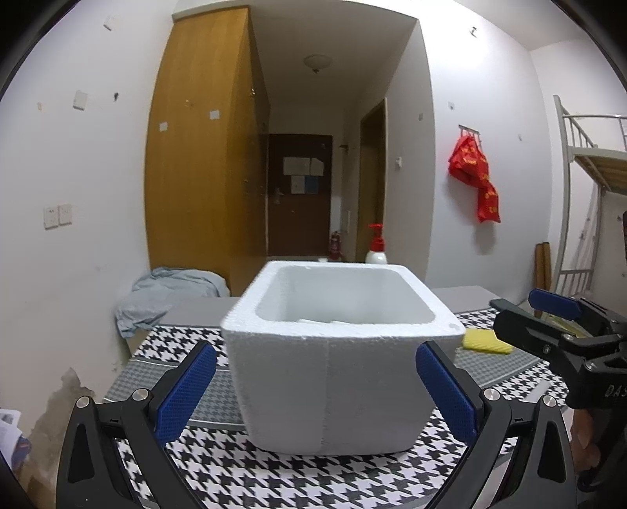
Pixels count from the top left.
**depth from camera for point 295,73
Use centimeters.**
Approximately 215.5 centimeters.

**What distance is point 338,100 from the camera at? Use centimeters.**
298.8 centimeters.

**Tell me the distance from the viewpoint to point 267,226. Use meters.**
I'd say 3.839 meters.

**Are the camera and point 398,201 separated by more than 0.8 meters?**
yes

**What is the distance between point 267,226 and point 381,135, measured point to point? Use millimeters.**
~2328 millimeters

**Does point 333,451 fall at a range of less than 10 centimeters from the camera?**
no

